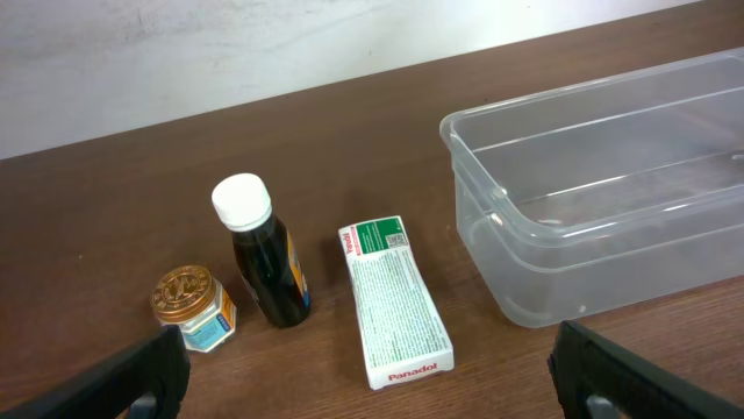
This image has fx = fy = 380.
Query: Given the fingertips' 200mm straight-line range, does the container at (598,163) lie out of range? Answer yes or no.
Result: Yes
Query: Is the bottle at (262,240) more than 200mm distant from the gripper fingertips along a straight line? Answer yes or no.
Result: No
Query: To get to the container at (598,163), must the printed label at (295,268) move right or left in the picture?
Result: Right
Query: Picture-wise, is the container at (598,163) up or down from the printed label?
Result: Up
